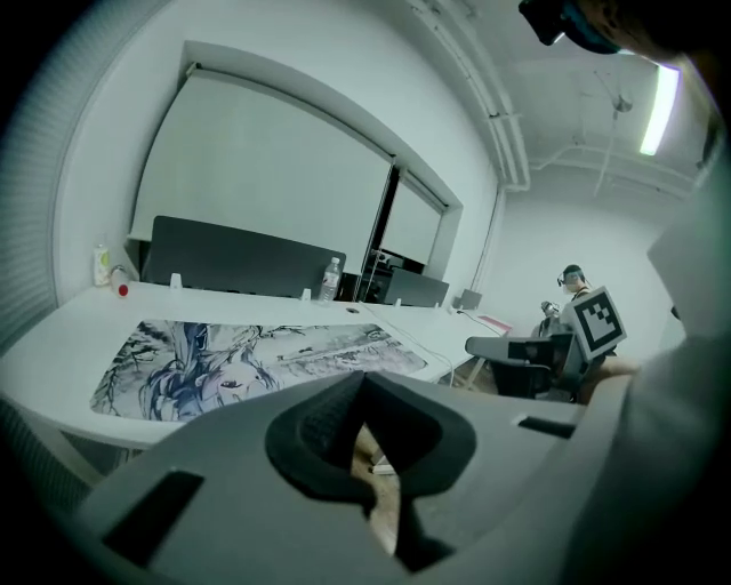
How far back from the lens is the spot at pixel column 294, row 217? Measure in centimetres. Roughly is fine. The spot at pixel column 294, row 217 appears at a camera distance of 79 cm.
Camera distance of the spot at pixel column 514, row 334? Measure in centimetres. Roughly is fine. The spot at pixel column 514, row 334 lies at roughly 209 cm from the camera.
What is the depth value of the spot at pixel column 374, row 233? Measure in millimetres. The range from the camera to the spot at pixel column 374, row 233 is 1135 mm.
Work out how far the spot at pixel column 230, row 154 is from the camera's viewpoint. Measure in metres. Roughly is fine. Looking through the camera, the spot at pixel column 230, row 154 is about 0.52 m away.
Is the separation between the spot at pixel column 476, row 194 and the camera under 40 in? No.
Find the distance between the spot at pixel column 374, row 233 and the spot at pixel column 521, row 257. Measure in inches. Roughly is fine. The segment joining the spot at pixel column 374, row 233 and the spot at pixel column 521, row 257 has a length of 99 in.
